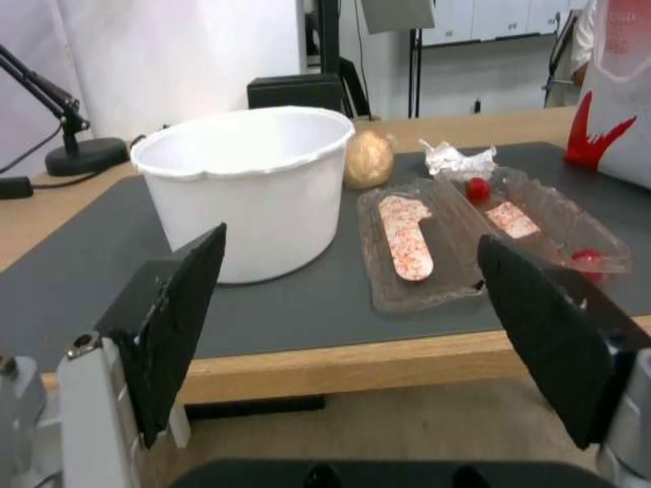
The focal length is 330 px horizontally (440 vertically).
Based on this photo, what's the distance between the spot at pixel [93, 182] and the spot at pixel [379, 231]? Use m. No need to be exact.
roughly 0.54 metres

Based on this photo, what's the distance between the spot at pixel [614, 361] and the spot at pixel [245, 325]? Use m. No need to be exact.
roughly 0.25 metres

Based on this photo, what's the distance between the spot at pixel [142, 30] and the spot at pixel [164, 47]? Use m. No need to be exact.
roughly 0.05 metres

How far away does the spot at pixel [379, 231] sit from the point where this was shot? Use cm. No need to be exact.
roughly 37 centimetres

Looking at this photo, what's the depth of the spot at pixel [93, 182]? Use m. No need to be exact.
roughly 0.60 metres

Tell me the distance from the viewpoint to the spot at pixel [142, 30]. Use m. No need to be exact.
roughly 0.77 metres

